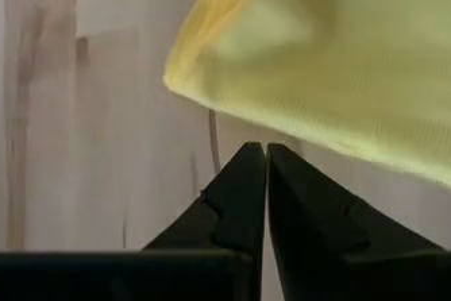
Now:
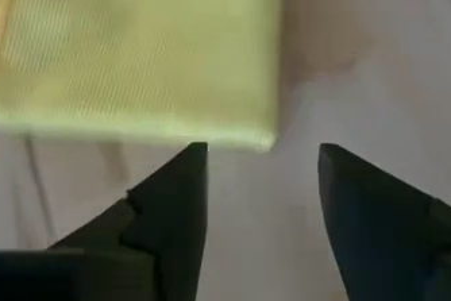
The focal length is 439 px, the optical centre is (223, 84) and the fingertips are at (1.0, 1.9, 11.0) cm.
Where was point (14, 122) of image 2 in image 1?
[214, 102]
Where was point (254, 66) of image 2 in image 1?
out of view
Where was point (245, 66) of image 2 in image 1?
out of view
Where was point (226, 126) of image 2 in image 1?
[424, 157]
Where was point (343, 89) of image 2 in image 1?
out of view
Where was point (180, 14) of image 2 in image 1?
[395, 36]
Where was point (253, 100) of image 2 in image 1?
out of view
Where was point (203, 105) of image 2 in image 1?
[403, 132]
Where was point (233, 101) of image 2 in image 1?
[438, 139]
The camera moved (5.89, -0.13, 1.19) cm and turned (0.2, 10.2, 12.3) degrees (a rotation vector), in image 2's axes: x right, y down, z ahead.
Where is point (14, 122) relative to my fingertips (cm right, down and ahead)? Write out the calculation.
Same point in image 1: (214, 102)
Lens distortion: small
Without the rotation = (214, 102) rotated by (-0.2, -10.2, -12.3) degrees = (140, 114)
Shift in x = 140 - 14 = 126 px
Pixels from centre = 140 - 223 = -83 px
Depth = (focal length × move right - pixels from centre × move ahead) / shift = (439 × 5.89 - (-83) × 1.19) / 126 = (2585.71 - (-98.77)) / 126 = 2684.48 / 126 = 21.3 cm
Right of the camera ≈ -10.3 cm
Down from the camera ≈ 1.8 cm
From the fingertips = (right, down, depth) - fingertips = (-10.3, 1.8, 21.3) - (1.0, 1.9, 11.0) = (-11.3, -0.1, 10.3) cm
Would closing now pinch that exact spot? no
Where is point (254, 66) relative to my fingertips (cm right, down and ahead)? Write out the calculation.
Same point in image 1: out of view, so can't triangulate
Depth ≈ 20.5 cm
Right of the camera = (x - centre x) × depth / focal length = (254 - 223) × 20.5 / 439 = 1.4 cm
Down from the camera = (y - centre y) × depth / focal length = (66 - 84) × 20.5 / 439 = -0.8 cm
From the fingertips = (right, down, depth) - fingertips = (1.4, -0.8, 20.5) - (1.0, 1.9, 11.0) = (0.4, -2.7, 9.5) cm
Would closing now pinch that exact spot? no
